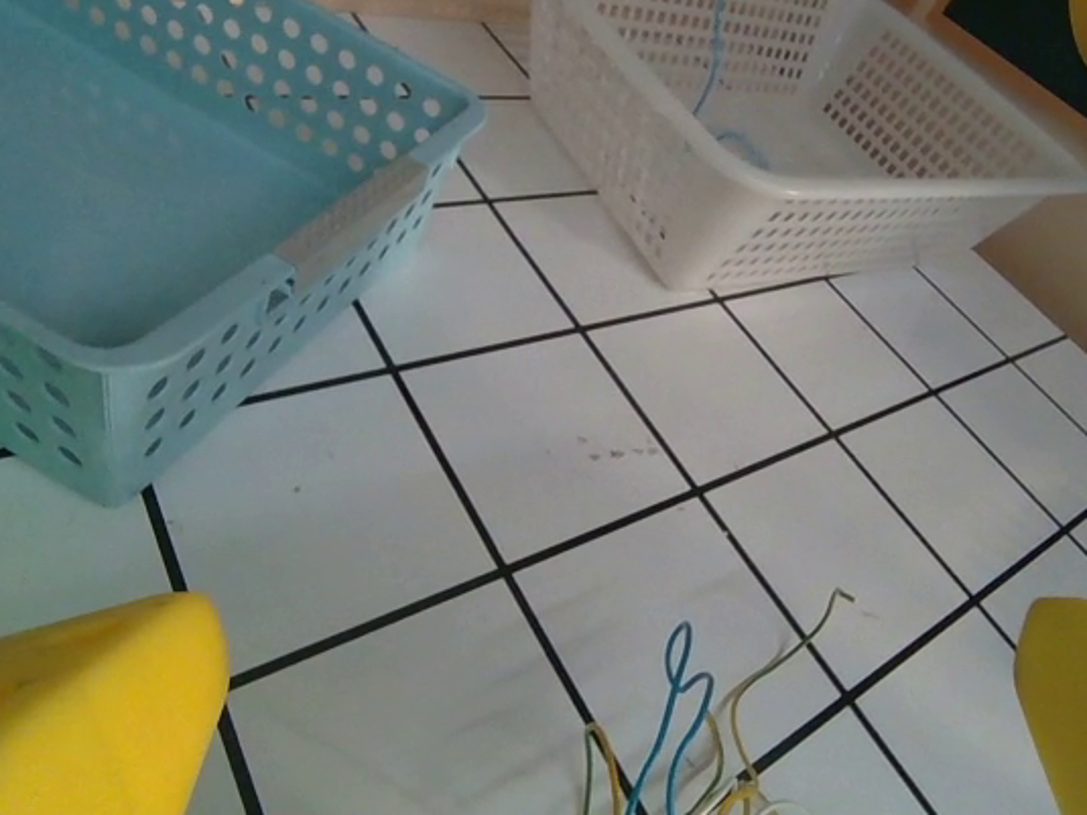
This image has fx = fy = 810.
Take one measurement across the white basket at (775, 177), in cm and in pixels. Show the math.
Real span ≈ 32.4 cm
Opposite edges: (534, 88), (1051, 194)
Span in pixels = sqrt((1051 - 534)^2 + (194 - 88)^2) = 528 px
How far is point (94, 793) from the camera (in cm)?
7.2
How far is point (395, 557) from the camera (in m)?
0.280
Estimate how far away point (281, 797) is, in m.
0.219
